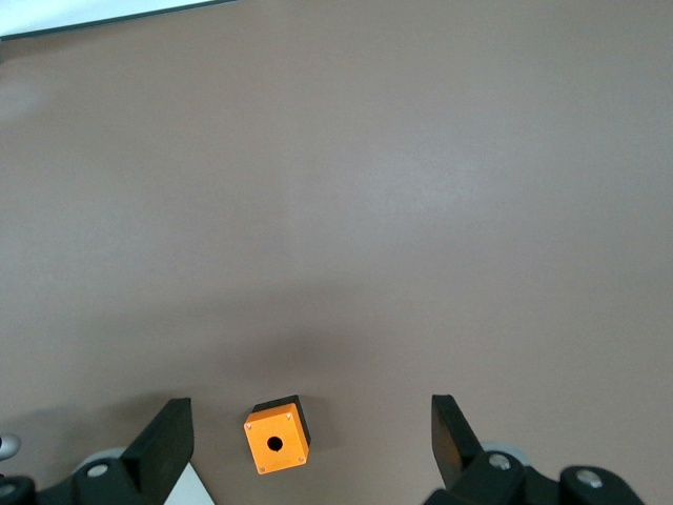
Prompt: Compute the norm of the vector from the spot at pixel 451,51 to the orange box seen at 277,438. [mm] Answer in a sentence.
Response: Going straight from the spot at pixel 451,51 to the orange box seen at 277,438 covers 613 millimeters.

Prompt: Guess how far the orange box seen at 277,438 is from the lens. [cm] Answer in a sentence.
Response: The z-distance from the camera to the orange box seen at 277,438 is 59.0 centimeters.

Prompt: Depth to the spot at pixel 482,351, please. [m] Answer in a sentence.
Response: The z-distance from the camera to the spot at pixel 482,351 is 0.611 meters.

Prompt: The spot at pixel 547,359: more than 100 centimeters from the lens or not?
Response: no

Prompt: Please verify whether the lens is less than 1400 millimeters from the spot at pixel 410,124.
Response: yes

